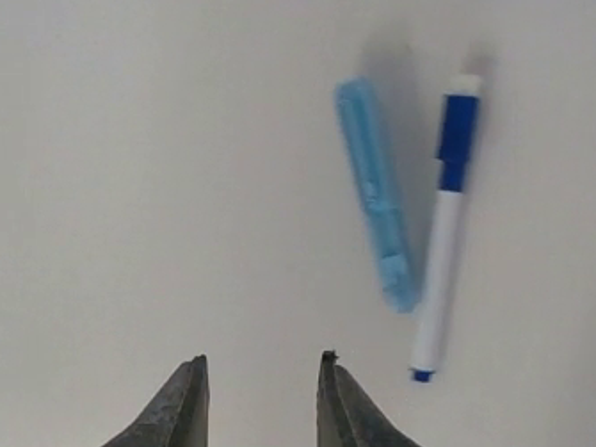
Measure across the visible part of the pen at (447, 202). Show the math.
Actual size ≈ 11.3 cm
Edges: (423, 382), (465, 75)
Apparent size = √((465 − 423)² + (382 − 75)²) = 310 px
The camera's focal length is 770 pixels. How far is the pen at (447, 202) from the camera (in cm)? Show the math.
Distance from the camera = focal length × actual size ÷ apparent size = 770 × 11.3 ÷ 310 = 28.1 cm
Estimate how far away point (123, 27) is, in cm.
32.6
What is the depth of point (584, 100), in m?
0.267
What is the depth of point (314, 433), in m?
0.310
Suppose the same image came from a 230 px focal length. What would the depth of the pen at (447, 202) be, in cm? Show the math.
Distance from the camera = focal length × actual size ÷ apparent size = 230 × 11.3 ÷ 310 = 8.4 cm
